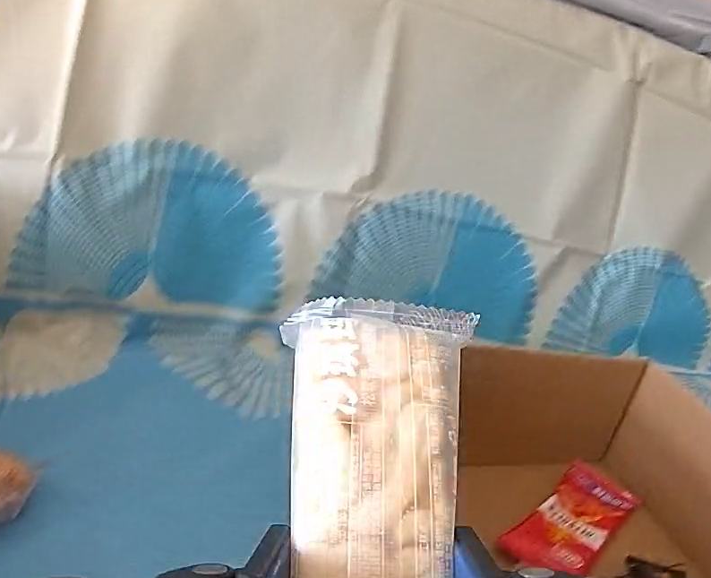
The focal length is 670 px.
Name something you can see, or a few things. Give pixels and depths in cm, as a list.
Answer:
- red packet [569, 519]: 43.0 cm
- cardboard box [707, 444]: 43.2 cm
- blue cover [126, 465]: 45.2 cm

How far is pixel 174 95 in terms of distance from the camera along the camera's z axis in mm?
597

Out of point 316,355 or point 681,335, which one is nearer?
point 316,355

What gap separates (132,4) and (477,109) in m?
0.367

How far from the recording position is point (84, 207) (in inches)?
22.73

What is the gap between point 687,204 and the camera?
789 mm

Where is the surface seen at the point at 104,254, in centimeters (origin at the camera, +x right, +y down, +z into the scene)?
(-23.3, -3.7, 59.1)

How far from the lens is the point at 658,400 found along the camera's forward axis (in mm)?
487

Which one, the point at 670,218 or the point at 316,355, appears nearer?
the point at 316,355

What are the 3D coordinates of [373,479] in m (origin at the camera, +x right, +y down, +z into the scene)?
(0.004, 0.042, 0.142)

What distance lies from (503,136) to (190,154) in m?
0.329

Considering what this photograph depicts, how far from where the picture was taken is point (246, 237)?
0.642 m

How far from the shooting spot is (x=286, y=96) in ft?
2.069

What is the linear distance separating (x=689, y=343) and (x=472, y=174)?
15.88 inches

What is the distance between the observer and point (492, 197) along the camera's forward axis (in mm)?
710

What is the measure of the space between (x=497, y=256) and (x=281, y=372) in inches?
10.73

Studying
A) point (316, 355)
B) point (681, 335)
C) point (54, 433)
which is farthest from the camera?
point (681, 335)

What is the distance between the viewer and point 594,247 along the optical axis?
75.8 cm
